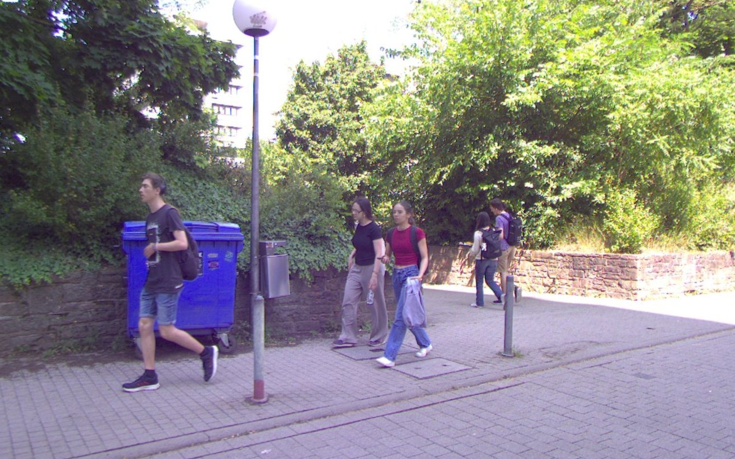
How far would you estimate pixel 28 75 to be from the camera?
599 centimetres

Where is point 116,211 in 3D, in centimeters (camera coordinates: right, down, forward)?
(-304, -20, 647)

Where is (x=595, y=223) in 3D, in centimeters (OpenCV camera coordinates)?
(483, -13, 1237)

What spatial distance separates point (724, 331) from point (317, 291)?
552 cm

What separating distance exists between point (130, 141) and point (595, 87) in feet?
28.7

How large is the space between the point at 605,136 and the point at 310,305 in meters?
9.54

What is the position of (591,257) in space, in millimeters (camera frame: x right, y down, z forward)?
(4346, 521, 11348)

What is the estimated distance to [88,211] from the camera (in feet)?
19.2

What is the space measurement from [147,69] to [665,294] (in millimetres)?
10122

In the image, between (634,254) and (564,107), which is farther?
(564,107)

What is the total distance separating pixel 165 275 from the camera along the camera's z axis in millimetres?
4532

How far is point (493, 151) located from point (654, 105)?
3.23 metres

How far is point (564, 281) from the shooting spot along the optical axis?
11808 mm

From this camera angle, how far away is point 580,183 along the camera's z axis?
11930 mm

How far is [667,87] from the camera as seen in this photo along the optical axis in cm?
1122

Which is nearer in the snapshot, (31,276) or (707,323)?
(31,276)

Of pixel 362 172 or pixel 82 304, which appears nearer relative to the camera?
pixel 82 304

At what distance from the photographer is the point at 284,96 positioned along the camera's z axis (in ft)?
63.8

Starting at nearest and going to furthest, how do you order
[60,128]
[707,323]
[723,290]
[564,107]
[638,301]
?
[60,128] < [707,323] < [638,301] < [723,290] < [564,107]

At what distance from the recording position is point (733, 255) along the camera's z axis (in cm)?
1328

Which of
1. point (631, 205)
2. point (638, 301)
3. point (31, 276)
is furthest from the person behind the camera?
point (631, 205)

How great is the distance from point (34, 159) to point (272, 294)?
3.00m

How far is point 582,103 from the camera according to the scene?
42.4 feet
